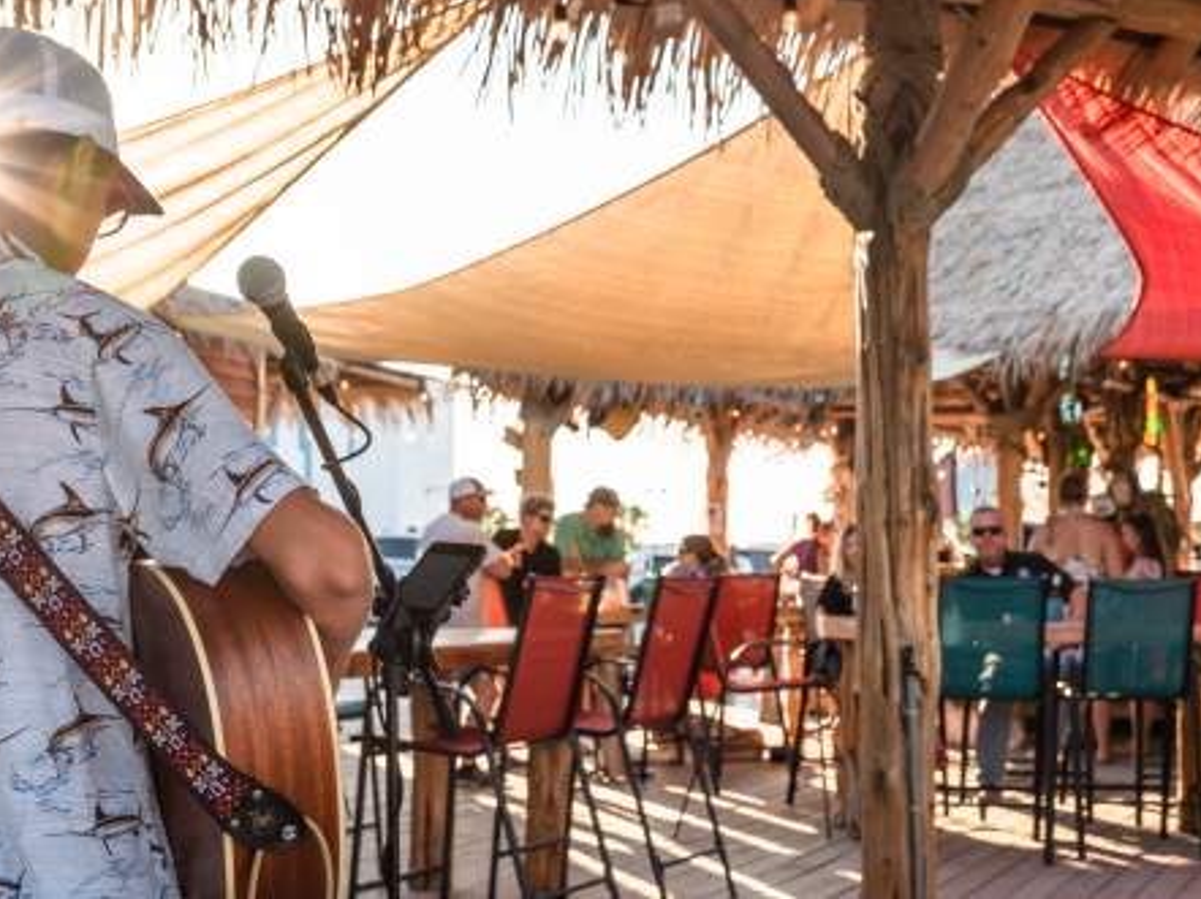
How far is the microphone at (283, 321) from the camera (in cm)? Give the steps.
Opposite edges: (258, 254), (310, 379)
Physical size across the view ≈ 19.6 cm
Apparent size = √((310 − 258)² + (379 − 254)²) = 135 px
Focal length ≈ 1970 px
Distance = focal length × physical size ÷ apparent size = 1970 × 19.6 ÷ 135 = 286.0 cm
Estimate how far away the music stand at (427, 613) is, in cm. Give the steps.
Opposite edges: (469, 542), (441, 729)
Physical size across the view ≈ 35.3 cm
Apparent size = √((469 − 441)² + (729 − 542)²) = 189 px
Distance = focal length × physical size ÷ apparent size = 1970 × 35.3 ÷ 189 = 367.9 cm
